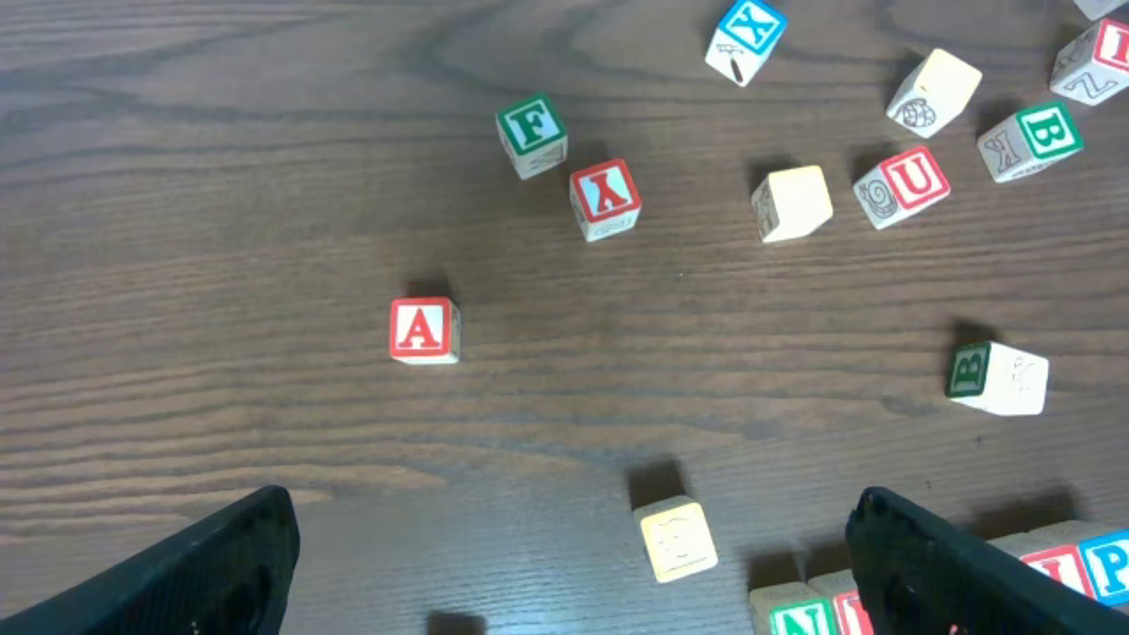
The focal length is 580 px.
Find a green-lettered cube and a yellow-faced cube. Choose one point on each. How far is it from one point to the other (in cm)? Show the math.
Green-lettered cube: at (531, 126), depth ≈ 31.1 cm
Yellow-faced cube: at (672, 519), depth ≈ 27.2 cm
Offset across the image ≈ 21.2 cm
Depth offset = 31.1 - 27.2 = 3.9 cm
Distance = sqrt(offset across the image^2 + depth offset^2) = sqrt(21.2^2 + 3.9^2) = 21.6 cm
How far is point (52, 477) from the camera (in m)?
0.303
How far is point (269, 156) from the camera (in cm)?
33.9
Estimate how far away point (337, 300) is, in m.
0.323
